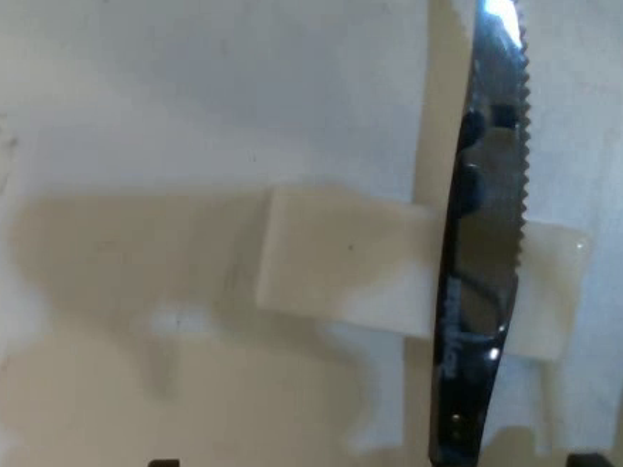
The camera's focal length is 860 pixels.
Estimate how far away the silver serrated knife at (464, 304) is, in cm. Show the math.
Physical span ≈ 1.7 cm
Edge pixels: (437, 301), (513, 310)
Apparent span = √((513 - 437)² + (310 - 301)²) = 77 px
Depth = focal length · physical span / apparent span = 860 · 1.7 / 77 = 19.0 cm
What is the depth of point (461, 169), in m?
0.21
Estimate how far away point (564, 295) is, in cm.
20.6
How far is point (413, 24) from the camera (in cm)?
21.7
